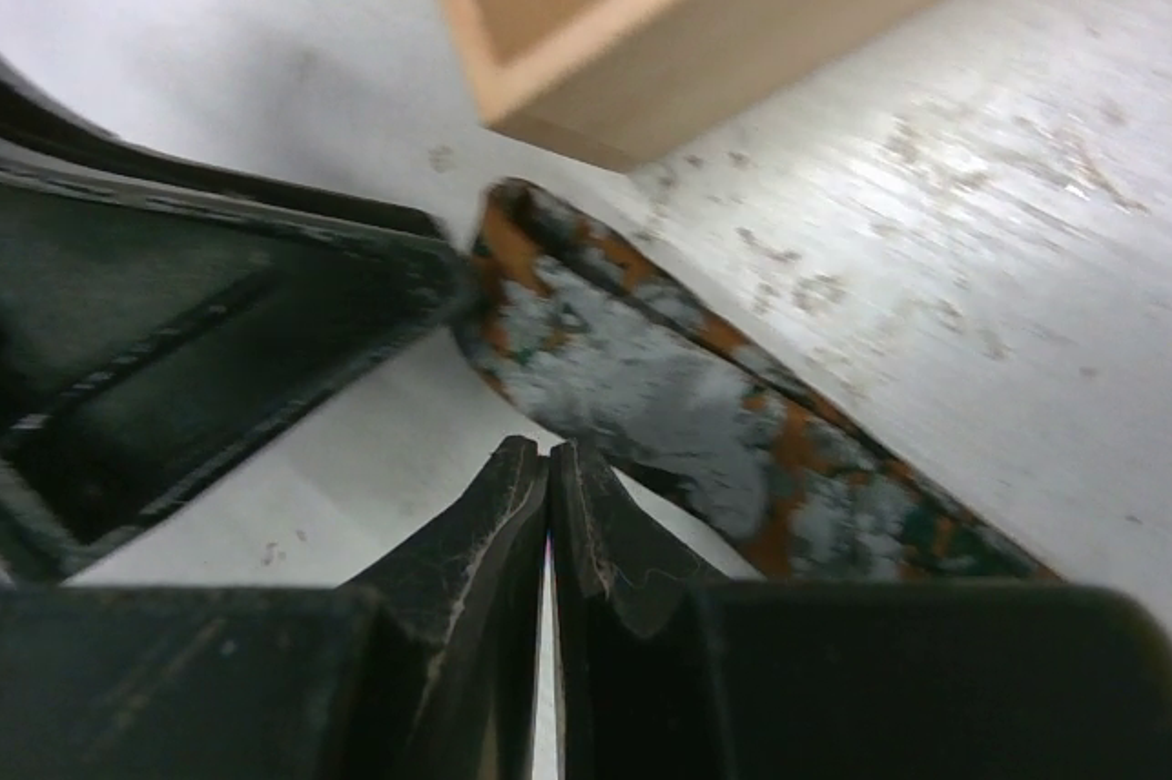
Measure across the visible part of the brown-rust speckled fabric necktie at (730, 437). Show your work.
Real size ≈ 3.4 cm
Edges: (679, 503), (785, 368)
Apparent size = √((785 − 679)² + (503 − 368)²) = 172 px
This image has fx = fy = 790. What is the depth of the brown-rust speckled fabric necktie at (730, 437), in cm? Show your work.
Depth = focal length × real size ÷ apparent size = 790 × 3.4 ÷ 172 = 15.6 cm
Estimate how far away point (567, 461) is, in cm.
12.6
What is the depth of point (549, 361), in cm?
17.0
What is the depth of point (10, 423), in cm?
12.3
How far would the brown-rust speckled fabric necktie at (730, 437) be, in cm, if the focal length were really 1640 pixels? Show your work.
Depth = focal length × real size ÷ apparent size = 1640 × 3.4 ÷ 172 = 32.4 cm
